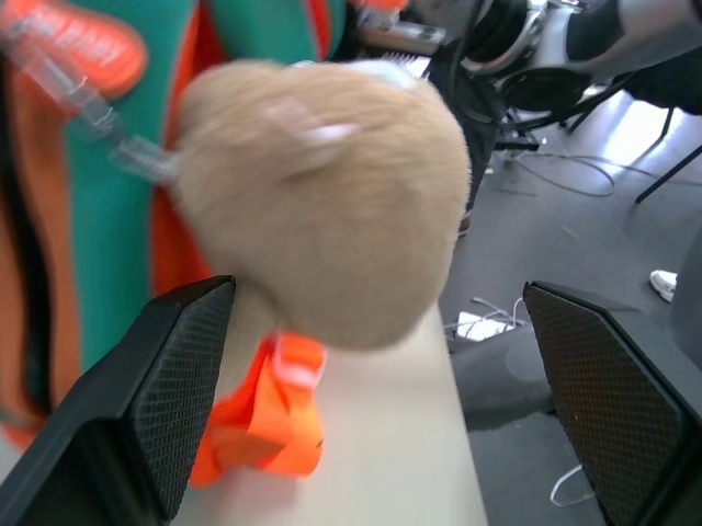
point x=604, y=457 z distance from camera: 72 millimetres
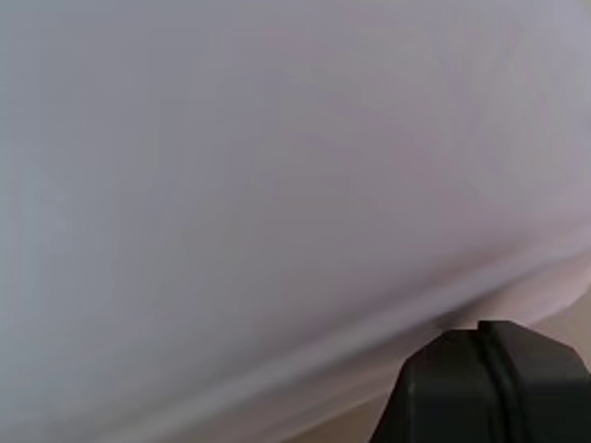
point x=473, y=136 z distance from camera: 93 millimetres
